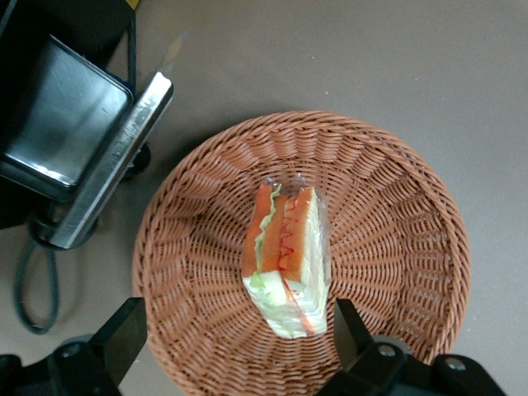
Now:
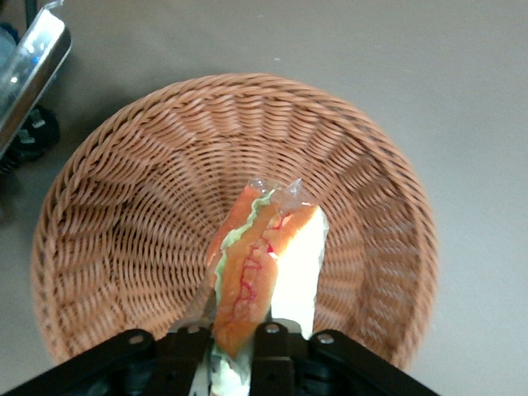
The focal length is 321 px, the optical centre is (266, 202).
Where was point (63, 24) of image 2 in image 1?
[170, 82]
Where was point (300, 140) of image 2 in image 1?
[347, 162]
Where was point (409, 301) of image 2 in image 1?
[444, 303]
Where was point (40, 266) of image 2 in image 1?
[139, 265]
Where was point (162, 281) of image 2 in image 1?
[229, 281]
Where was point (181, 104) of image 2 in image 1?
[252, 136]
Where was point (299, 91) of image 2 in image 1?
[349, 124]
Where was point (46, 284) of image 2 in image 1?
[144, 279]
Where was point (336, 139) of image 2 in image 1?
[378, 162]
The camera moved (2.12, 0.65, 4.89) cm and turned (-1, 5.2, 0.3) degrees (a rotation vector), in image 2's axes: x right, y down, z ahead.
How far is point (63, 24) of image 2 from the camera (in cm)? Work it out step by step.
Match in image 1: (170, 82)
Lens distortion: small
Without the rotation = (170, 82) rotated by (1, -5.2, -0.3) degrees = (136, 72)
Parallax in x = 136 - 63 = 73 px
Pixels from centre = 136 - 266 = -130 px
Depth = (focal length · move right - pixels from centre · move ahead) / parallax = (321 · 2.12 - (-130) · 4.89) / 73 = (680.52 - (-635.7)) / 73 = 1316.22 / 73 = 18.0 cm
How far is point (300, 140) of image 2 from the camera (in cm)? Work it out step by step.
Match in image 1: (347, 162)
Lens distortion: small
Without the rotation = (347, 162) rotated by (1, -5.2, -0.3) degrees = (317, 157)
Parallax in x = 317 - 300 = 17 px
Pixels from centre = 317 - 266 = 51 px
Depth = (focal length · move right - pixels from centre · move ahead) / parallax = (321 · 2.12 - 51 · 4.89) / 17 = (680.52 - 249.39) / 17 = 431.13 / 17 = 25.4 cm
